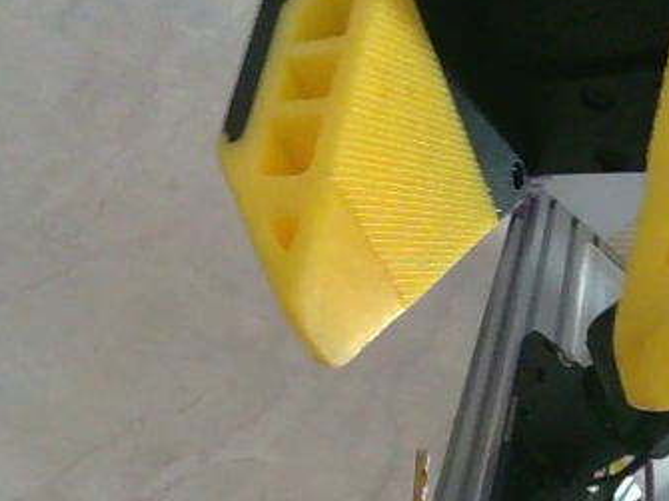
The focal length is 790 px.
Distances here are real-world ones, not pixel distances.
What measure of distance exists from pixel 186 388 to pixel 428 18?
300 mm

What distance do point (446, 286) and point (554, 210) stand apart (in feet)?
0.753

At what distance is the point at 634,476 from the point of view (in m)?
0.548

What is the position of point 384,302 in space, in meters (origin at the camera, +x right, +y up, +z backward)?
(0.008, -0.008, -0.122)

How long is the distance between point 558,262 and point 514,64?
1.897ft

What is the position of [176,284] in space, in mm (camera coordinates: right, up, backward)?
(-84, -19, -433)

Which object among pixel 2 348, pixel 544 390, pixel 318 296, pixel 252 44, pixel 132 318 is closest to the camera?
pixel 318 296

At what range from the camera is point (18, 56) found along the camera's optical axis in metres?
0.474

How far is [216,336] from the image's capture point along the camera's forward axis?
427 mm

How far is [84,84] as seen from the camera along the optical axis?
0.490m

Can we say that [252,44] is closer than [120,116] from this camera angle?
Yes

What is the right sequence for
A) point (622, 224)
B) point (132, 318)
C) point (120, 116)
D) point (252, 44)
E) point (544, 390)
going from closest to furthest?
point (252, 44), point (132, 318), point (120, 116), point (544, 390), point (622, 224)

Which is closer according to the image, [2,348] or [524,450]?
[2,348]

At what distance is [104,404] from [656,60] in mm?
301

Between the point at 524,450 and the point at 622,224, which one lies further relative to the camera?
the point at 622,224

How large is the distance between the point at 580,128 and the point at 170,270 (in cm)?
32.2

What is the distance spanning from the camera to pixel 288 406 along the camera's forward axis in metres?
0.423

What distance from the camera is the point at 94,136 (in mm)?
468

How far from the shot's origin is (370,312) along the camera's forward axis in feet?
0.389

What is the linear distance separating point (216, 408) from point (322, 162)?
1.001ft

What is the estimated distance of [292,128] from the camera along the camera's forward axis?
0.393 ft

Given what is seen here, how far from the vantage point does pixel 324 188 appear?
0.363 ft

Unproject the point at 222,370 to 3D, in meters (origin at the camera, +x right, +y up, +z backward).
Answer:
(-0.058, -0.063, -0.414)
